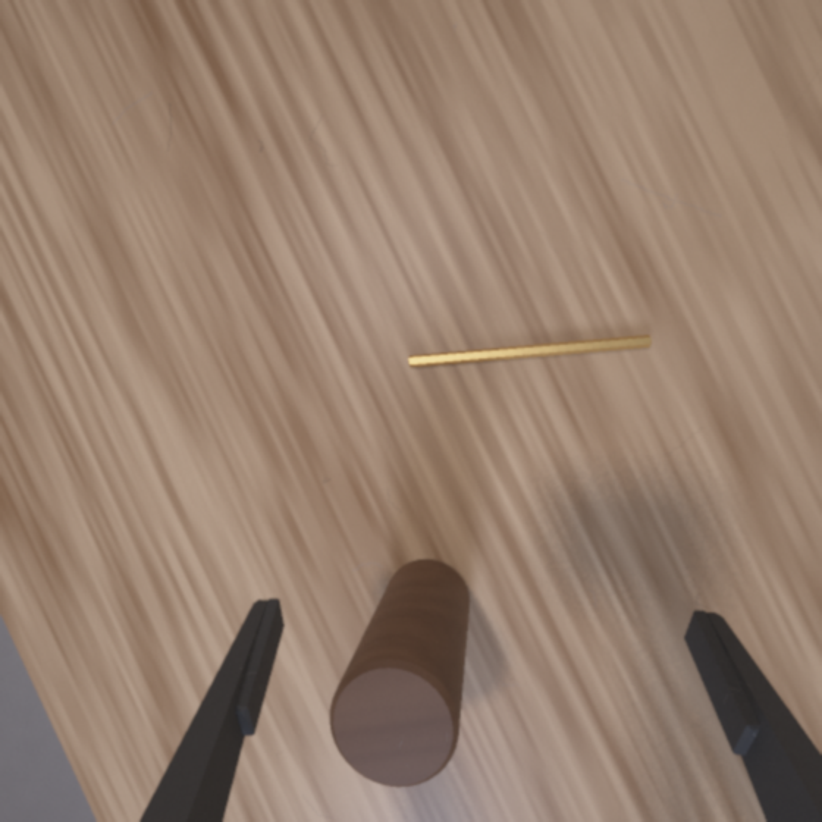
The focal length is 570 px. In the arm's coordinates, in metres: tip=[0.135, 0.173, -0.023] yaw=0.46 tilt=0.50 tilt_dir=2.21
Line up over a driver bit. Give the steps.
Driver bit: pixel (530, 351)
Spot straight below the gripper: (484, 530)
Error right in the picture ≈ 0.013 m
Error up in the picture ≈ 0.055 m
Picture right, in the arm's axes = (cos(yaw), sin(yaw)) = (cos(0.46), sin(0.46)) = (0.896, 0.444)
Picture up, in the arm's axes = (-sin(yaw), cos(yaw)) = (-0.444, 0.896)
Move = error right × picture right + error up × picture up = 0.013 × (0.896, 0.444) + 0.055 × (-0.444, 0.896) = (-0.013, 0.055) m
Target = tip + move = (0.135, 0.173) + (-0.013, 0.055) = (0.122, 0.228) m
Distance to move = √((-0.013)² + 0.055²) = 0.057 m
Already lined up (within 0.02 m)? 0.057 ≥ 0.02, so no
